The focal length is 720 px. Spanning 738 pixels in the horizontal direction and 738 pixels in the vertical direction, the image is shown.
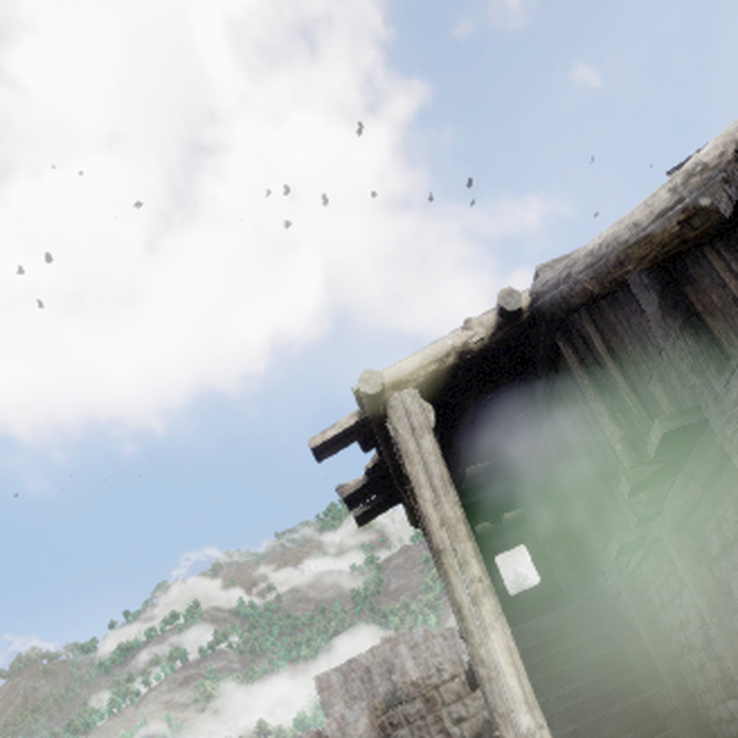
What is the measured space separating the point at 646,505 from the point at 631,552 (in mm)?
1416

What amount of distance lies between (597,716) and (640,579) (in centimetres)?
179

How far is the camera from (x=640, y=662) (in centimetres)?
919

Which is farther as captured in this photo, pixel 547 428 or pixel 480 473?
pixel 480 473

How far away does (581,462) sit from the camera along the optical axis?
30.0 feet

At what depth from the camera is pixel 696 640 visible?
6890mm

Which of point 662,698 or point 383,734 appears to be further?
point 383,734

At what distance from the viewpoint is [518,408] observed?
10.3 m

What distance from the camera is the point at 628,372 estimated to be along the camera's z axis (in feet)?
21.5

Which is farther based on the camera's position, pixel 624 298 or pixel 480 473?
pixel 480 473

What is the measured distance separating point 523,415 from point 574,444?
2469mm

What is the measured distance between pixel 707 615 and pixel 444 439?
460 centimetres

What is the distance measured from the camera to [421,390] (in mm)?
8267

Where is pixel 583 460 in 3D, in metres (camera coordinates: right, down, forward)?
(2.82, 1.19, 8.99)

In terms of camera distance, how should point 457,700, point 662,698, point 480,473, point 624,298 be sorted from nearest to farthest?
point 624,298 → point 662,698 → point 480,473 → point 457,700

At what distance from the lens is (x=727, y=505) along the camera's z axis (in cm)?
534

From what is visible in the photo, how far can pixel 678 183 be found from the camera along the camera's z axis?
431cm

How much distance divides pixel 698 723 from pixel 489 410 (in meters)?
4.73

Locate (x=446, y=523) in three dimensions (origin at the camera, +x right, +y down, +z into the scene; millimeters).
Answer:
(824, 1572, 7178)

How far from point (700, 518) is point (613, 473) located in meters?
2.05

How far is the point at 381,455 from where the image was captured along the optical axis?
10.0 m

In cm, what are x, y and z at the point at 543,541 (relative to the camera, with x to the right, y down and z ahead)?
(292, 285, 1146)

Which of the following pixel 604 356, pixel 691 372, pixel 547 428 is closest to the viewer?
pixel 691 372
